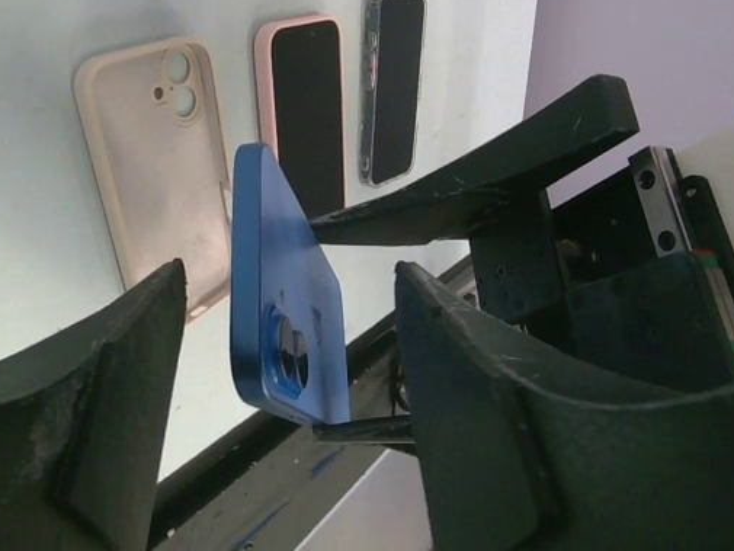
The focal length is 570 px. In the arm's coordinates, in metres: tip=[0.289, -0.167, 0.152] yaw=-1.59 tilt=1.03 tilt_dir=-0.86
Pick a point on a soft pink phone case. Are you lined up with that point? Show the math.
Soft pink phone case: pixel (268, 31)
Where the gripper would land if it went straight down: (271, 269)
Gap right in the image: about 0.148 m
Gap up in the image: about 0.066 m
Image right, in the arm's axes = (cos(yaw), sin(yaw)) = (cos(-1.59), sin(-1.59)) = (-0.019, -1.000)
Image up, in the arm's axes = (-sin(yaw), cos(yaw)) = (1.000, -0.019)
Move = gap right * image right + gap up * image up = 0.148 * (-0.019, -1.000) + 0.066 * (1.000, -0.019) = (0.063, -0.149) m
Goal = tip + move = (0.289, -0.167) + (0.063, -0.149) = (0.352, -0.316) m
Distance to move = sqrt(0.063^2 + (-0.149)^2) = 0.162 m
Lined up (within 0.02 m)? 0.162 >= 0.02, so no
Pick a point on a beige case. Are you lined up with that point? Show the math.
Beige case: pixel (159, 154)
Where the gripper would land if it went straight down: (271, 269)
Gap right in the image: about 0.073 m, ignoring height (the point only appears left of the landing spot because of the viewpoint)
Gap up in the image: about 0.004 m
Image right, in the arm's axes = (cos(yaw), sin(yaw)) = (cos(-1.59), sin(-1.59)) = (-0.019, -1.000)
Image up, in the arm's axes = (-sin(yaw), cos(yaw)) = (1.000, -0.019)
Move = gap right * image right + gap up * image up = 0.073 * (-0.019, -1.000) + 0.004 * (1.000, -0.019) = (0.003, -0.073) m
Goal = tip + move = (0.289, -0.167) + (0.003, -0.073) = (0.292, -0.240) m
Distance to move = sqrt(0.003^2 + (-0.073)^2) = 0.073 m
Lined up (within 0.02 m)? 0.073 >= 0.02, so no
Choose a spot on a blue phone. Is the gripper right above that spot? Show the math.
Blue phone: pixel (287, 314)
Where the gripper would land if it went straight down: (271, 269)
Gap right in the image: about 0.006 m
Gap up in the image: about -0.016 m
Image right, in the arm's axes = (cos(yaw), sin(yaw)) = (cos(-1.59), sin(-1.59)) = (-0.019, -1.000)
Image up, in the arm's axes = (-sin(yaw), cos(yaw)) = (1.000, -0.019)
Move = gap right * image right + gap up * image up = 0.006 * (-0.019, -1.000) + (-0.016) * (1.000, -0.019) = (-0.016, -0.006) m
Goal = tip + move = (0.289, -0.167) + (-0.016, -0.006) = (0.273, -0.173) m
Distance to move = sqrt((-0.016)^2 + (-0.006)^2) = 0.017 m
Lined up (within 0.02 m)? 0.017 < 0.02, so yes
